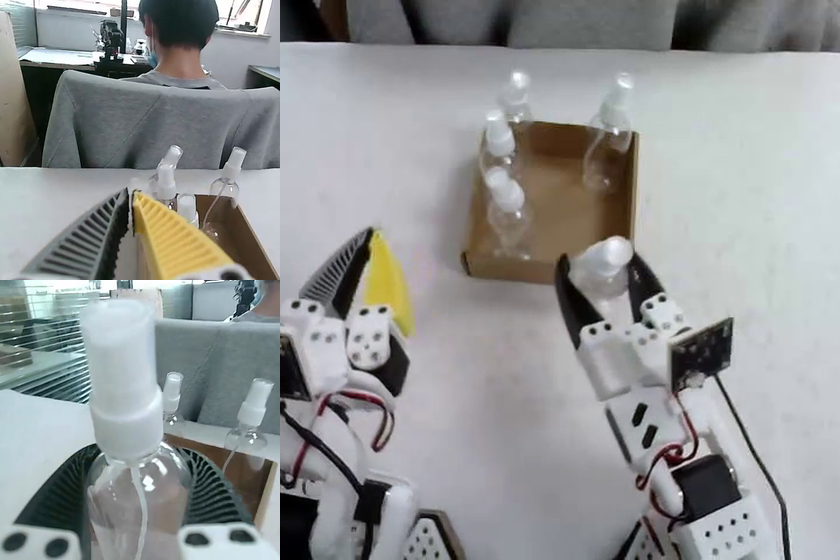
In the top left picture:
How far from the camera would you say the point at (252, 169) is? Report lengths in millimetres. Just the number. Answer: 587
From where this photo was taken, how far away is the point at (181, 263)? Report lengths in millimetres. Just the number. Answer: 82
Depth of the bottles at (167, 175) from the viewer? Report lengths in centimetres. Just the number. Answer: 29.7
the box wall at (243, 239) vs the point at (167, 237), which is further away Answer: box wall at (243, 239)
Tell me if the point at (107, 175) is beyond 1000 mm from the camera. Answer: no
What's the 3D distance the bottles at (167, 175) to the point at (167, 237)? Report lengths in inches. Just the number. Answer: 8.1
